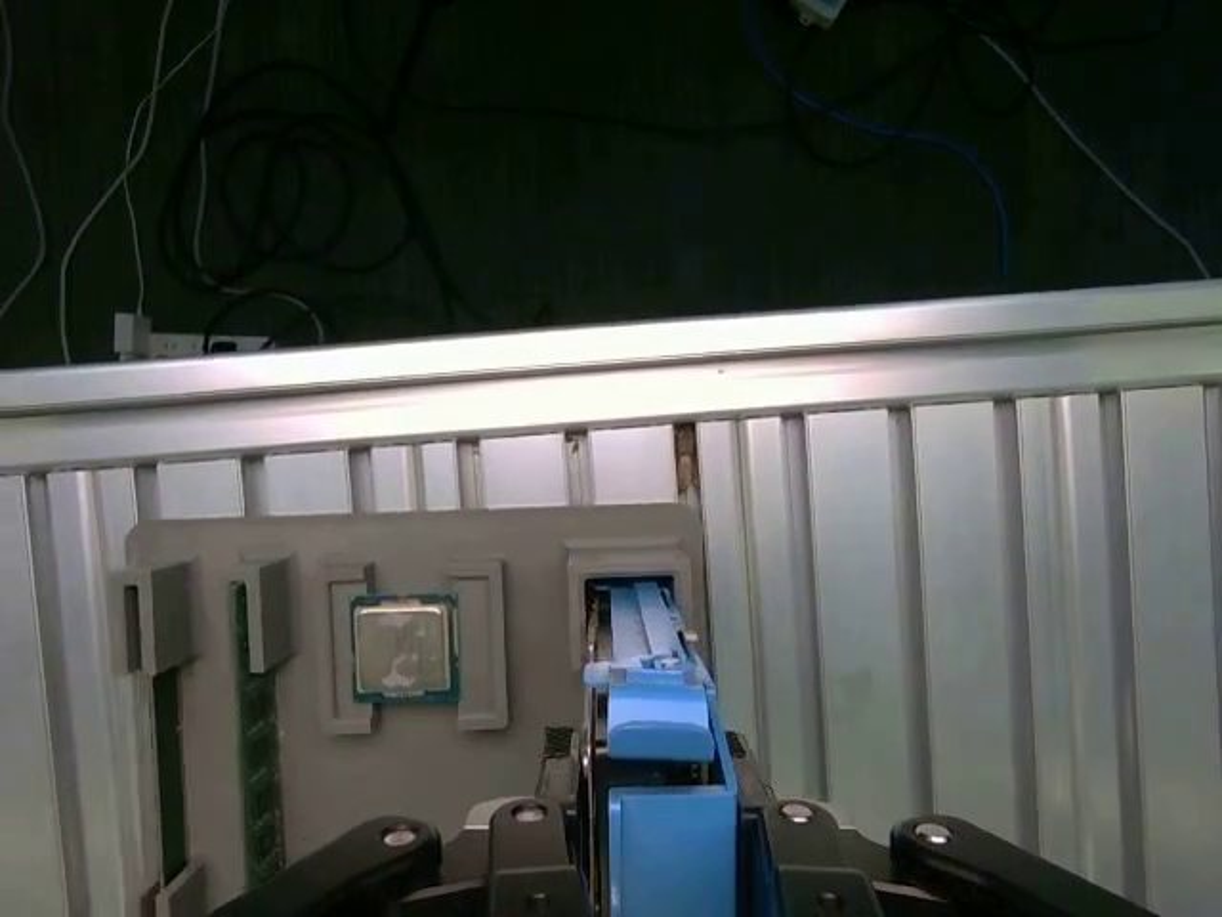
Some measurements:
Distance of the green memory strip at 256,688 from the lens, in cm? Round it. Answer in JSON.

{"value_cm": 25}

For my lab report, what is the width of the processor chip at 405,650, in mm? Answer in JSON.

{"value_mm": 34}

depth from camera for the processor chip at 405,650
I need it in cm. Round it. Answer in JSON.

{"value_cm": 26}

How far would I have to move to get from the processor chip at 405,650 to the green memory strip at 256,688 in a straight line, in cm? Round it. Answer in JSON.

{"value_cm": 5}

